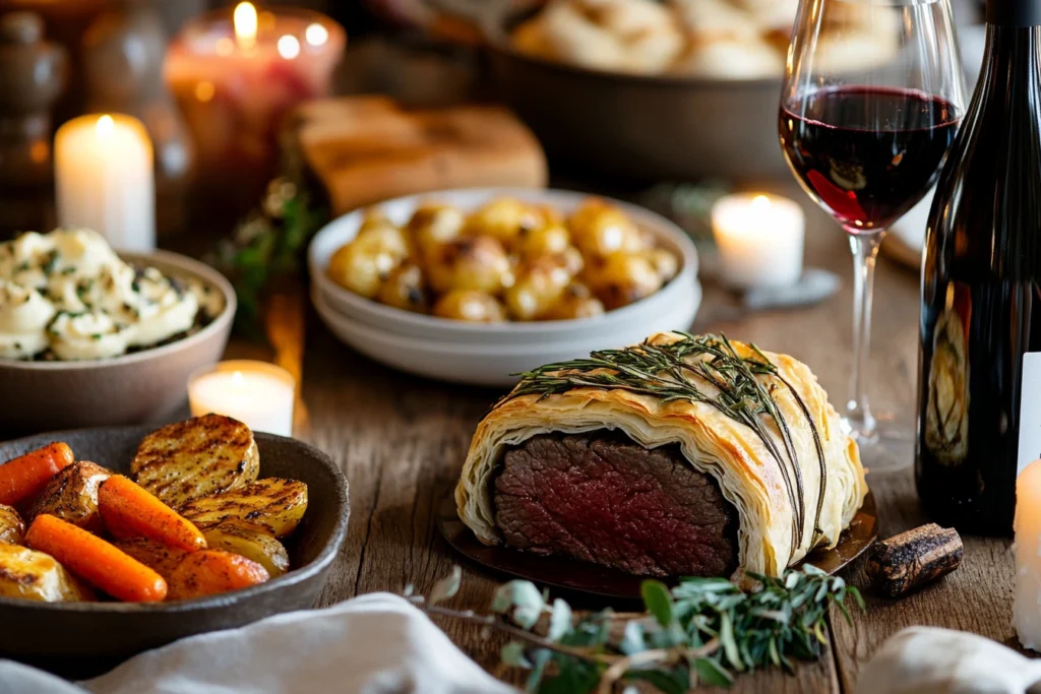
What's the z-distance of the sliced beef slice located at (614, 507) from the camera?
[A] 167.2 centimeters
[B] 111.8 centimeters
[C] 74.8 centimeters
C

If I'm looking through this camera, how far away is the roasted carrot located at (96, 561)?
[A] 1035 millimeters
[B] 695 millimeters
B

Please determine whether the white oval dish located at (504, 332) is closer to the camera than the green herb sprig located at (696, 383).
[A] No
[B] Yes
A

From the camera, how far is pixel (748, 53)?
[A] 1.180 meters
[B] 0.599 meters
A

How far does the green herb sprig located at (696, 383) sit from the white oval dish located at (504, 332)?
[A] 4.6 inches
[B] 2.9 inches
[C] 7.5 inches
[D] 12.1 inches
C

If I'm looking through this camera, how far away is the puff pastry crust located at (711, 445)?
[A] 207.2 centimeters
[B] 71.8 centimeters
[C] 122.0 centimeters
B

